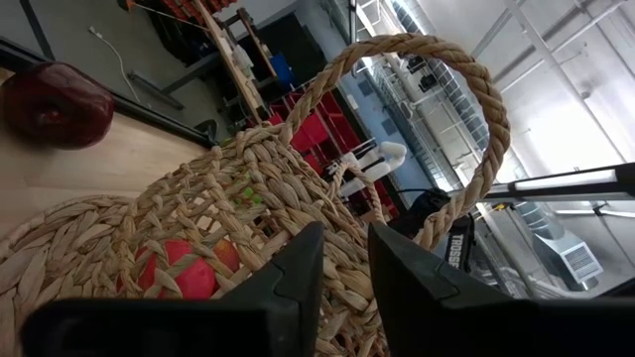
- Work out how much the end effector should move sideways and vertically to point at the dark red apple. Answer in inches. Number only. Count right and up as positive.
= [-9.1, 1.0]
- Ignoring left-right and up-down, how far ahead of the fingers along the approach axis is the dark red apple? Answer in inches. Number only.
= 6.8
